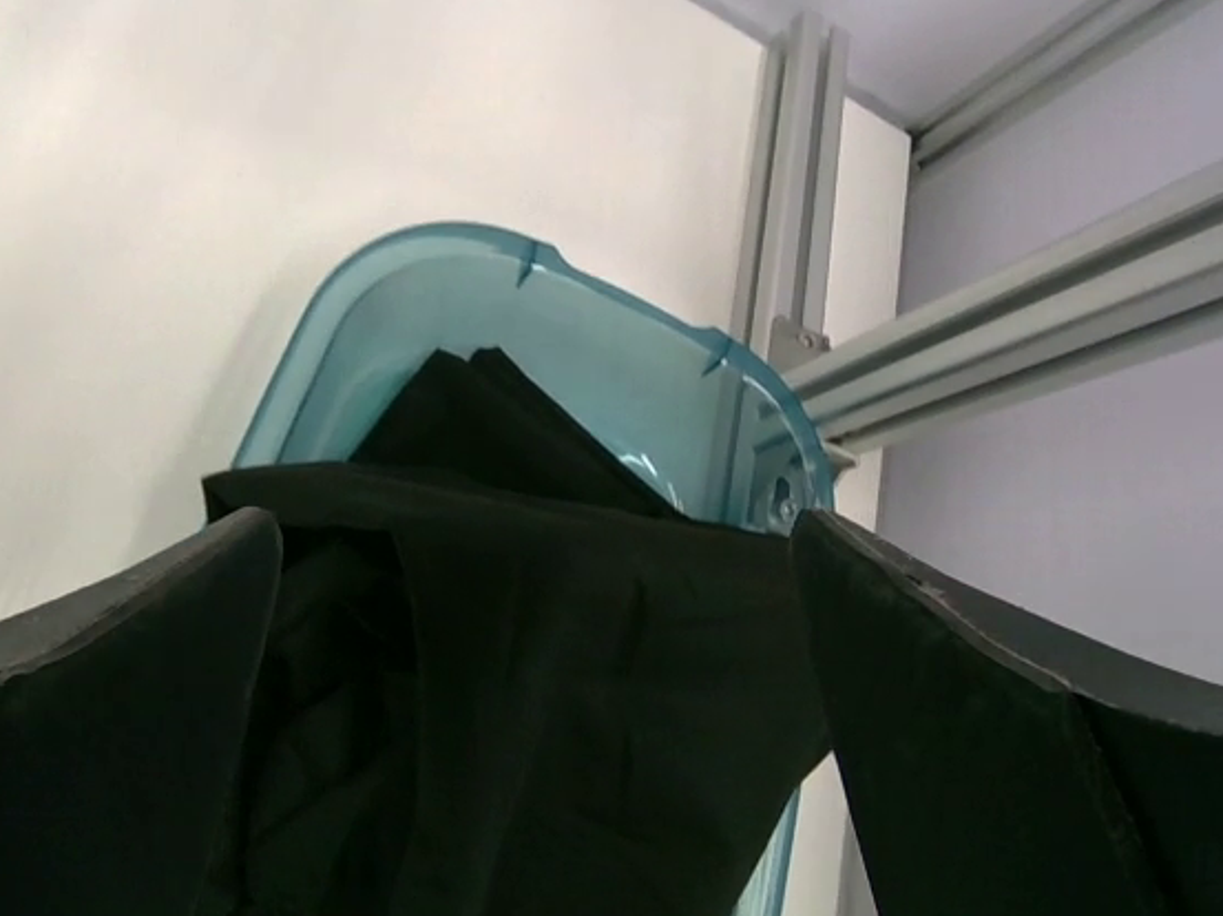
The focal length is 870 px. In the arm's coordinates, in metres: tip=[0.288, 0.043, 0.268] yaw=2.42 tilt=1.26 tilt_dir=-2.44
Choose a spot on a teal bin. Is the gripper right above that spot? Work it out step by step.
Teal bin: pixel (671, 394)
Going straight down, the gripper lands at: (382, 600)
Gap right in the picture ~ 0.160 m
Gap up in the picture ~ 0.121 m
Picture right, in the arm's axes = (cos(yaw), sin(yaw)) = (cos(2.42), sin(2.42)) = (-0.751, 0.661)
Picture up, in the arm's axes = (-sin(yaw), cos(yaw)) = (-0.661, -0.751)
Move = gap right * picture right + gap up * picture up = 0.160 * (-0.751, 0.661) + 0.121 * (-0.661, -0.751) = (-0.200, 0.015) m
New position = tip + move = (0.288, 0.043) + (-0.200, 0.015) = (0.088, 0.058) m
Distance to move = sqrt((-0.200)**2 + 0.015**2) = 0.201 m
Lined up (within 0.02 m)? 0.201 >= 0.02, so no
